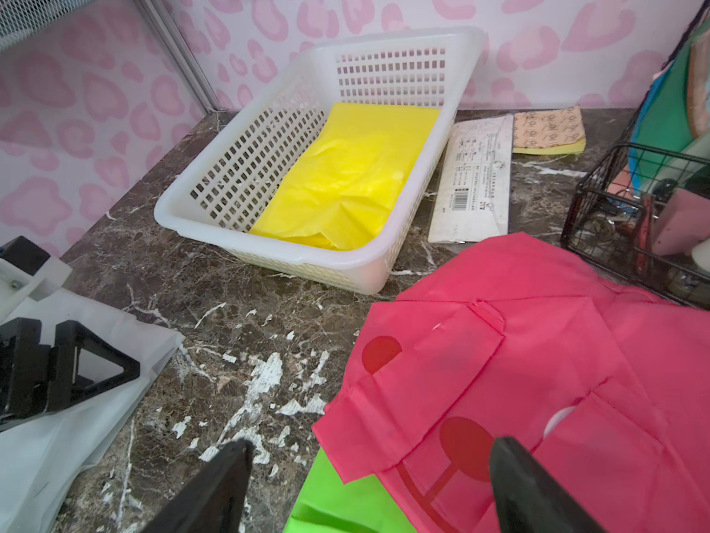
From the fingertips, the distance to the pink raincoat at (597, 362) comes to 20 cm.
To face the folded white raincoat at (16, 460) head-on, the hand should translate 31 cm to the left and 17 cm down.
The hand-frame displacement from the fingertips to the folded yellow raincoat at (351, 178) is 2 cm to the left, 2 cm up and 32 cm forward.
Projected onto the approach axis, the distance from the fingertips to the folded white raincoat at (16, 460) comes to 11 cm.
